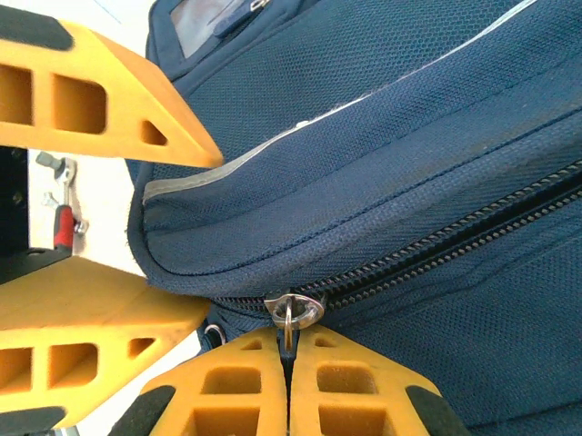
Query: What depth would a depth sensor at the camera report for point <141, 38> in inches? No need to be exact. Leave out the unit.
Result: 19
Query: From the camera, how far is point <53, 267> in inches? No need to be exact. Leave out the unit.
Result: 5
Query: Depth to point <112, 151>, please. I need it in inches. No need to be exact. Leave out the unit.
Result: 3
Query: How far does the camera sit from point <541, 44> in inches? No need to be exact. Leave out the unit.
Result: 3
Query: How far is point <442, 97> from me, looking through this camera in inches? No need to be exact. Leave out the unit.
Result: 3
